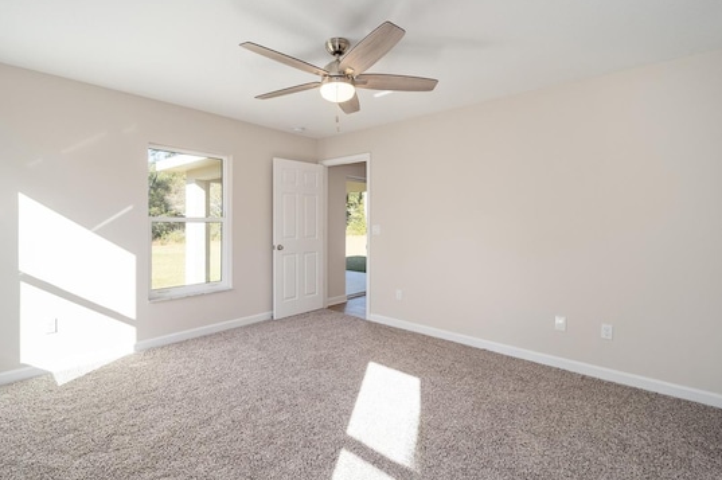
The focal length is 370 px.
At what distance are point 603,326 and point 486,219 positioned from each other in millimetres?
1286

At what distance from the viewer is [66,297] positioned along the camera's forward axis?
297cm

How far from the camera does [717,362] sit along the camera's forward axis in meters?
2.66

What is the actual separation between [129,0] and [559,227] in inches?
136

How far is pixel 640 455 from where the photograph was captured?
6.85 feet

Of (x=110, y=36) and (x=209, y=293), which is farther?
(x=209, y=293)

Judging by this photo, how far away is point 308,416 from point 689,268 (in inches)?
111

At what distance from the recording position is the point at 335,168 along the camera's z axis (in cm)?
547

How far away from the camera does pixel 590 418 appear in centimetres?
245

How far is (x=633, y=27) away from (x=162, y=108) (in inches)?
152

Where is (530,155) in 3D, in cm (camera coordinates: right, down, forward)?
(153, -78, 337)

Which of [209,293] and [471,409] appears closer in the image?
[471,409]

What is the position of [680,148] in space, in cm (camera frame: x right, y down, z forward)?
(227, -66, 270)

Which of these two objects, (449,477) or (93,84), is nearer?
(449,477)

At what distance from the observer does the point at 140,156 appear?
339 centimetres

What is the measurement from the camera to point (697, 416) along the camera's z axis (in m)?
2.53

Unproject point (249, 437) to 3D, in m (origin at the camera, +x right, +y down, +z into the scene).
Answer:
(-0.65, 1.14, 2.13)

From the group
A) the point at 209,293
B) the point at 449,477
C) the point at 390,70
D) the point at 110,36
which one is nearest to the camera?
the point at 449,477

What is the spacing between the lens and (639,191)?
2.86 metres

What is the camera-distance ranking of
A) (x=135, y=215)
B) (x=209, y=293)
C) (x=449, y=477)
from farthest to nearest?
(x=209, y=293), (x=135, y=215), (x=449, y=477)

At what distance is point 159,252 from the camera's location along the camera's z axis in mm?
3674

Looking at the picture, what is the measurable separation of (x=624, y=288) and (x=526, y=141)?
4.73ft

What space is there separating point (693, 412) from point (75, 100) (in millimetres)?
5175
